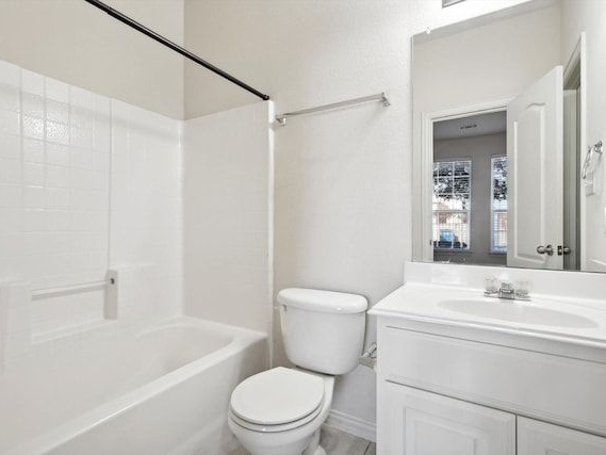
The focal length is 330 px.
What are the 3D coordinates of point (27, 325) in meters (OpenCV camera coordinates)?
(-1.27, 0.45, 1.51)

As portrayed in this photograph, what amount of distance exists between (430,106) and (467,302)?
2.86ft

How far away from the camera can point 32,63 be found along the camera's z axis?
157 centimetres

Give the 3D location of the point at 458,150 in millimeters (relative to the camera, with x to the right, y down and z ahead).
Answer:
(683, -337, 1485)

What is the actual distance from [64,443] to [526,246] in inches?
69.7

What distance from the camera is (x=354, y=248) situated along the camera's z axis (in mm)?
1718

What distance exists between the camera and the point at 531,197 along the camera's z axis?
4.44 feet

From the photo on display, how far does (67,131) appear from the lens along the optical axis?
1.68m

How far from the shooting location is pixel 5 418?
53.0 inches

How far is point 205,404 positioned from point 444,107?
1.74 m

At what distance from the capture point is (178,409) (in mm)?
1407

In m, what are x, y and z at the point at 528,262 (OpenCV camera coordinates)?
(0.90, 0.14, 1.36)

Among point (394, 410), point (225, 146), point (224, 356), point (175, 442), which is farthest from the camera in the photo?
point (225, 146)

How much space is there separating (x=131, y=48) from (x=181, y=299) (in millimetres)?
1638

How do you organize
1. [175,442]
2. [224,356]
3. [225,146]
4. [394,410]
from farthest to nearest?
[225,146]
[224,356]
[175,442]
[394,410]

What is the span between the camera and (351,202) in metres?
1.72

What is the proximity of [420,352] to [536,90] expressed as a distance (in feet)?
3.67

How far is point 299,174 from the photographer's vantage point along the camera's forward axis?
188cm

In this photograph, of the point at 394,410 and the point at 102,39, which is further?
the point at 102,39

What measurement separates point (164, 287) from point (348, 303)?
4.19ft

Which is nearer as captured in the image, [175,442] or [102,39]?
[175,442]

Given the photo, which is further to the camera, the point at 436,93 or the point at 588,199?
the point at 436,93

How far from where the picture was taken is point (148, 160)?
2.09 metres
